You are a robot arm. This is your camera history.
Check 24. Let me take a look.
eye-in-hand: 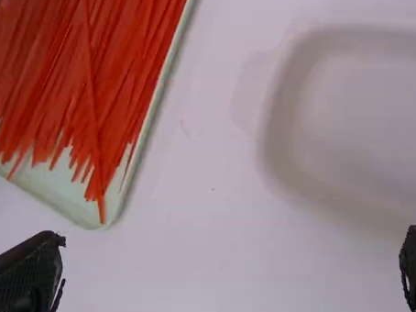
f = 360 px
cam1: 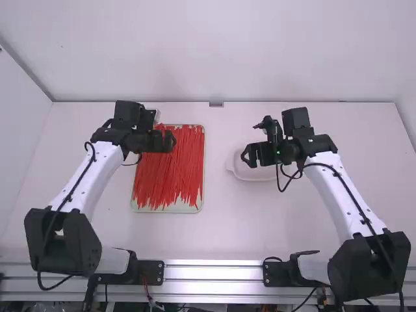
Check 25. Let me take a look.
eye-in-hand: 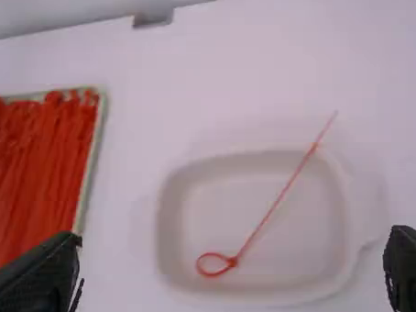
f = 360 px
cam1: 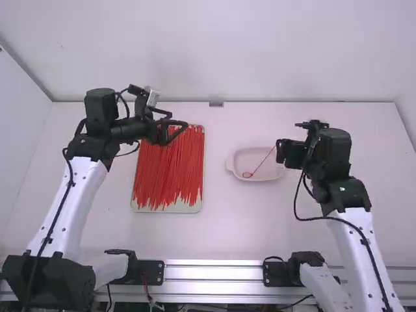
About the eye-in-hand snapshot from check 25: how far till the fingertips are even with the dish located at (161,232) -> 202 mm
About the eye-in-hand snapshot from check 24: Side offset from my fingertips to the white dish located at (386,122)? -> right 114 mm
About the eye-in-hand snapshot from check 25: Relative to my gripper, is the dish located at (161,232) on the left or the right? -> left
